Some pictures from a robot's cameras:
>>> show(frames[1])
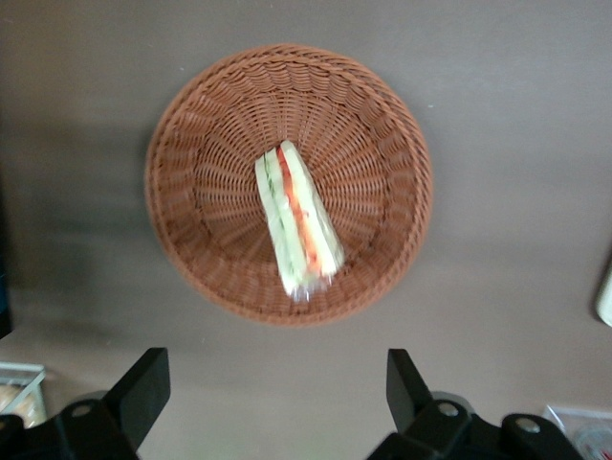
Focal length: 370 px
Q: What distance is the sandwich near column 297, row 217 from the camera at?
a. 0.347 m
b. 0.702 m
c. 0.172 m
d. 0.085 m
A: a
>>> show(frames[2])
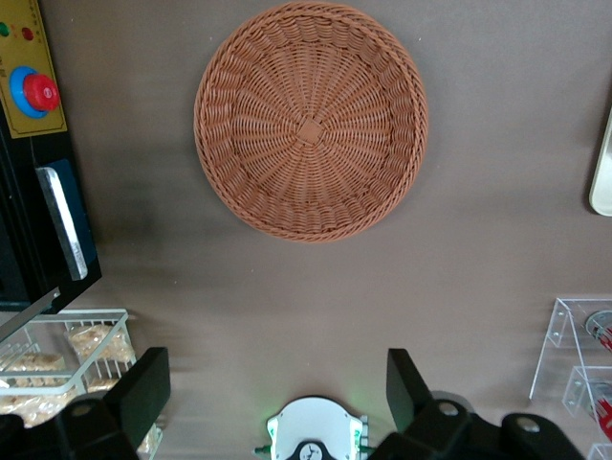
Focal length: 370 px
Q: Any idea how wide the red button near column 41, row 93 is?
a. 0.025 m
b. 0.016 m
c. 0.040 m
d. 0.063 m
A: c
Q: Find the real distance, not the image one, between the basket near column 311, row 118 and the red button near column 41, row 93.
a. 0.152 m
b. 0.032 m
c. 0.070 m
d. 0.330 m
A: d
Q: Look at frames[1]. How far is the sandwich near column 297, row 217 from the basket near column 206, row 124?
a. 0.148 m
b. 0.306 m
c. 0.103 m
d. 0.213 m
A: a
